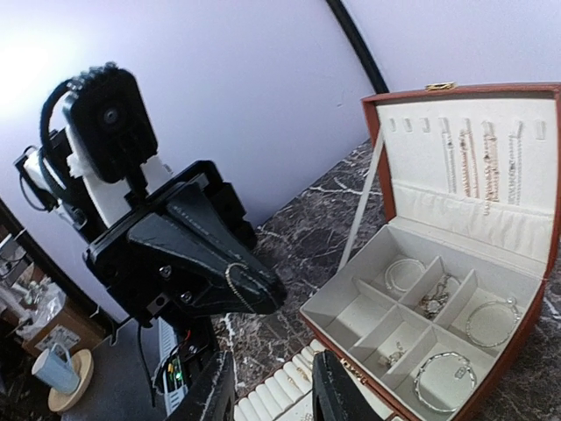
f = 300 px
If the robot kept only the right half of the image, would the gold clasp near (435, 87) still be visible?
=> Yes
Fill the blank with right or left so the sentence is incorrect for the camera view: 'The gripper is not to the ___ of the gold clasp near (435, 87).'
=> Left
